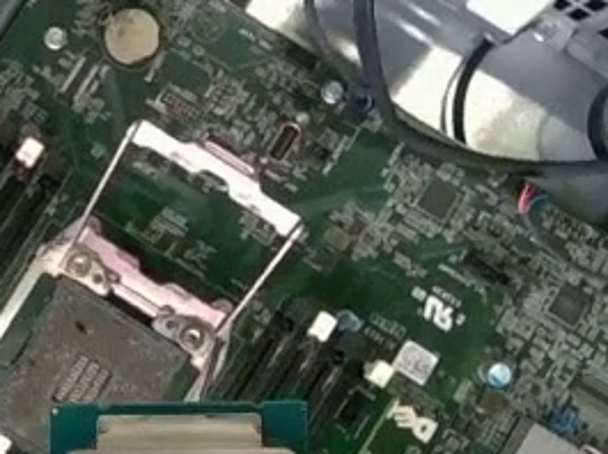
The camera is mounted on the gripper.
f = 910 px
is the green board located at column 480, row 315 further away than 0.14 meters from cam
Yes
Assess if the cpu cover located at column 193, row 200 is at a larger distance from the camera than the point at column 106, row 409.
Yes
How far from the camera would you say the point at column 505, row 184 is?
0.340 meters
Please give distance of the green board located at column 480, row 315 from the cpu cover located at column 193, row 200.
0.108 meters
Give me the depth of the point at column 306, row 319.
0.311 meters
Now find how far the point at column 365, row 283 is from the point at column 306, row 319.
0.031 meters
